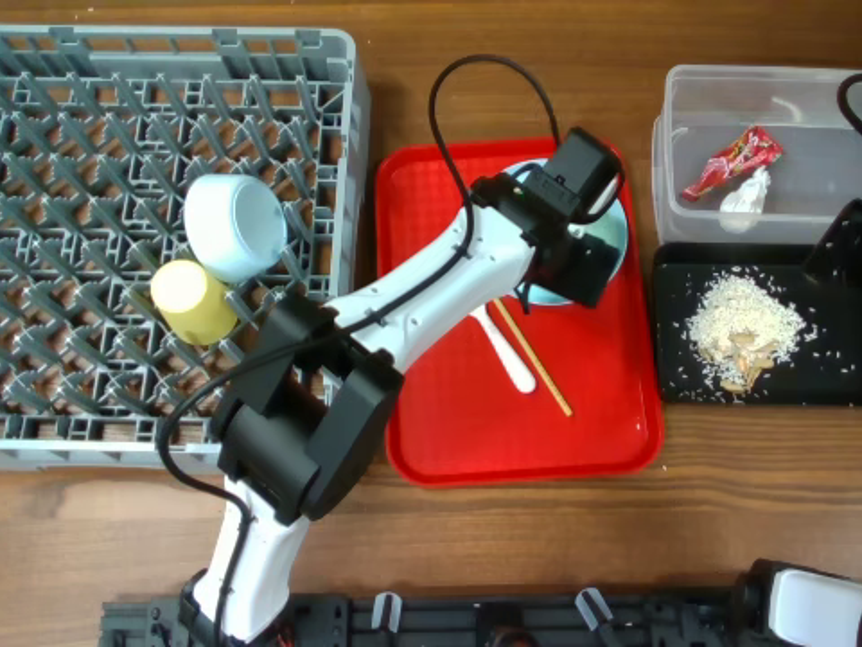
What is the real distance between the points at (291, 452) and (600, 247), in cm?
40.0
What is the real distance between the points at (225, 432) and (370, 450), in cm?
9.4
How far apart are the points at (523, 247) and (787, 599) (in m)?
0.35
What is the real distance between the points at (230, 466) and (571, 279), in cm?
39.0
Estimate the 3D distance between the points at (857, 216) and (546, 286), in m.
0.28
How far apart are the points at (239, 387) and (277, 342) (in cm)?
4.2
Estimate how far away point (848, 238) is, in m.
0.62
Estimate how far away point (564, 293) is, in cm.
79.5
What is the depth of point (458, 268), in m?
0.56
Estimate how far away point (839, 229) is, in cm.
62.3
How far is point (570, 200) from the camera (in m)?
0.68
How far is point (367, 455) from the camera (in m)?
0.52
